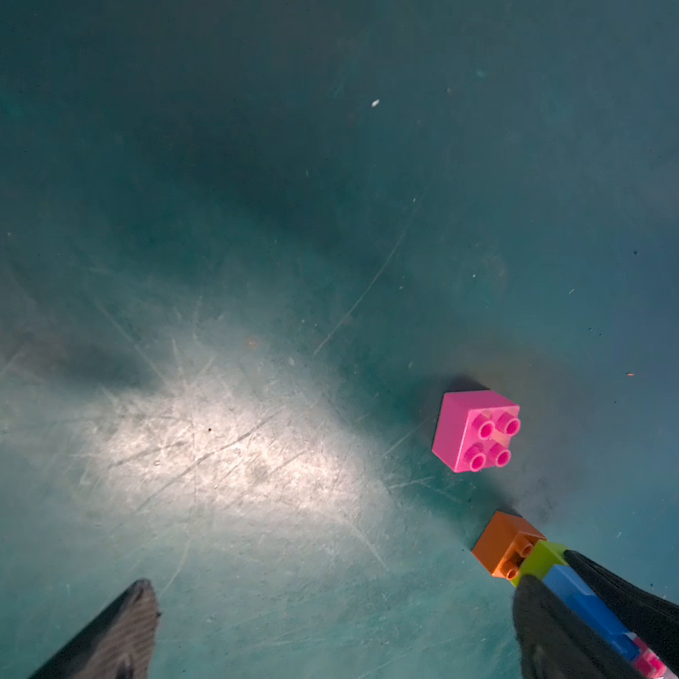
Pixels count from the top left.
What forward distance along the tool axis separates the fingertips from the loose pink brick near 477,432?
[a] 1.7 cm
[b] 7.9 cm
[c] 3.7 cm
[d] 0.8 cm
-> b
In this image, is the lime green brick near 541,559 less than 40 cm from the tips of the fingers?
[a] No
[b] Yes
-> b
